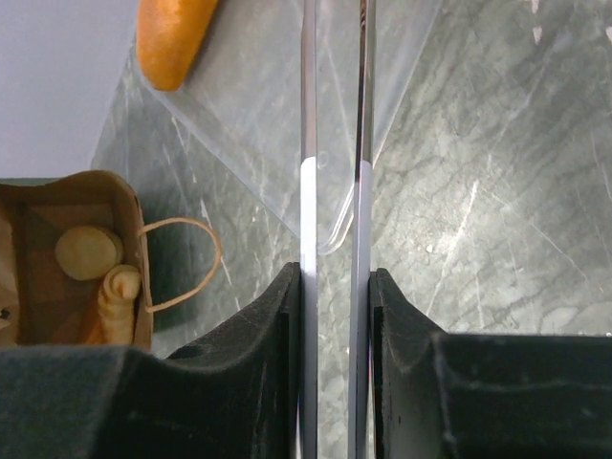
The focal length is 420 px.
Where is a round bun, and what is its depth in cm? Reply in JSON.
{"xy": [89, 252], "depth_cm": 49.1}
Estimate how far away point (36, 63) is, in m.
0.51
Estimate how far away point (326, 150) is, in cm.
28.9
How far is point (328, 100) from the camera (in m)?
0.29
